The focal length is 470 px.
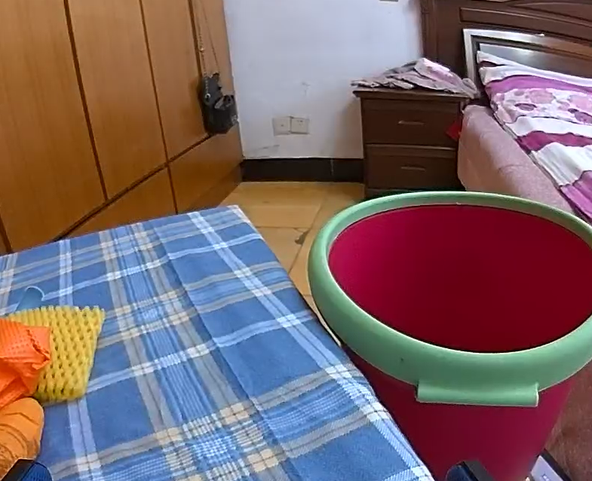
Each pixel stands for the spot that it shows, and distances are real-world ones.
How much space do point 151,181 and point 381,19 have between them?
1300mm

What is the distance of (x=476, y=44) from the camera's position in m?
1.823

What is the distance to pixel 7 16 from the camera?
827 mm

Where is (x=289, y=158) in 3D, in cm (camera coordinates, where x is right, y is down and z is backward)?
(-3.0, -41.7, -235.1)

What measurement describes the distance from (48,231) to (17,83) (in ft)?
1.229

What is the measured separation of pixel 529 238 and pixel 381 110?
1518 mm

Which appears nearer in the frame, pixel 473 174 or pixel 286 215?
pixel 473 174

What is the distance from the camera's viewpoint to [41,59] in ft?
3.147

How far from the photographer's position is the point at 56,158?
1.044 metres

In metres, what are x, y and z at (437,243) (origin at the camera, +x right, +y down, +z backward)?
(0.141, 0.000, -0.454)

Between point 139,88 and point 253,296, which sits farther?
point 139,88

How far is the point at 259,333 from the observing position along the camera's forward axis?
0.307m

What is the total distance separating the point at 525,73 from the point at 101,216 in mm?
1676

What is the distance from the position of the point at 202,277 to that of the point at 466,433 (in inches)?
9.56

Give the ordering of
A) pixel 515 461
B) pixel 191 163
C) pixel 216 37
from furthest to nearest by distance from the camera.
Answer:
1. pixel 216 37
2. pixel 191 163
3. pixel 515 461

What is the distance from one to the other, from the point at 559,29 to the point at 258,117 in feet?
5.082

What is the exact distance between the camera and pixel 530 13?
175.3 centimetres

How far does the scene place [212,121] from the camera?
191.5 cm

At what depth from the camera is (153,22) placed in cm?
146.1

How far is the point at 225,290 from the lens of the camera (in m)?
0.365

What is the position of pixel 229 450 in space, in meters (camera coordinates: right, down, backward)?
(-0.033, 0.106, -0.218)

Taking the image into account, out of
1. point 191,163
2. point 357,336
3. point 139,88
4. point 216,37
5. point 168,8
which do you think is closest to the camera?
point 357,336

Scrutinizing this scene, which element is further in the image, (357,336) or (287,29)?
(287,29)
